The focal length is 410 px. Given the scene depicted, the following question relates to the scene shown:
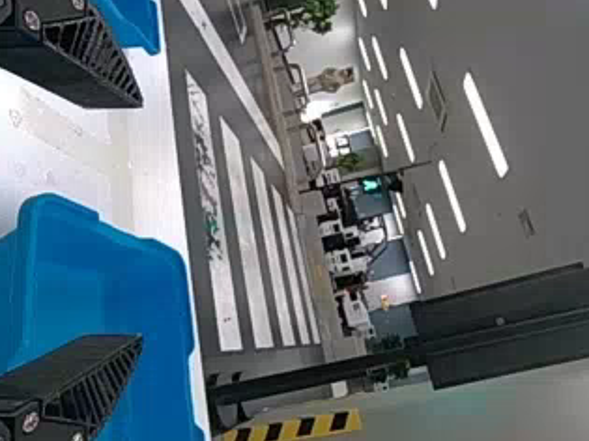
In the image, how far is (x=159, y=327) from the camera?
1.532 feet

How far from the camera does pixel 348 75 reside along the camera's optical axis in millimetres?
6999

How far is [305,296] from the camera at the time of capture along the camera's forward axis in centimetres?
620.6

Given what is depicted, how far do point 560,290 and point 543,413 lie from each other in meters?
0.853

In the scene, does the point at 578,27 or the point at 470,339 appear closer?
the point at 470,339

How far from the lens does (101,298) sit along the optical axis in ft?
1.495

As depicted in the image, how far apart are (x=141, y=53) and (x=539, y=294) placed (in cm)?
159.4

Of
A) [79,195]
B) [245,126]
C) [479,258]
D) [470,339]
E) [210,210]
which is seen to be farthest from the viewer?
[479,258]

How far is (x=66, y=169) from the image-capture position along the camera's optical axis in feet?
1.466

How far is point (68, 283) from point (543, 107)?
380.1cm

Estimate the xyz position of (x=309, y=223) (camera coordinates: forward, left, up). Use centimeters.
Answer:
(750.8, -26.9, -5.1)

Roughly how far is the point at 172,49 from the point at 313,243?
4.929 meters

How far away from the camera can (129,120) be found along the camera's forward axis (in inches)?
24.19

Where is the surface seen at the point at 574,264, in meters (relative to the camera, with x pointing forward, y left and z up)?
(1.618, -1.117, -0.175)

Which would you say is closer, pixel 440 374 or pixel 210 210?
pixel 440 374

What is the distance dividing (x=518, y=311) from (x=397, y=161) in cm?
588.4

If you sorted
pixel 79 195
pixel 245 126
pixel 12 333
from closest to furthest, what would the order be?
pixel 12 333 → pixel 79 195 → pixel 245 126

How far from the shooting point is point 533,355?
1540 millimetres

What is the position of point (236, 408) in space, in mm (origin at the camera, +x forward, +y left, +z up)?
(2515, 362, -1169)

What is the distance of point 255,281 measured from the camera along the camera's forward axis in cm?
374.6

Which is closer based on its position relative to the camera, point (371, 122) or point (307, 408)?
point (307, 408)

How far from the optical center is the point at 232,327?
9.552ft

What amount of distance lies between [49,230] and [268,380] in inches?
56.69
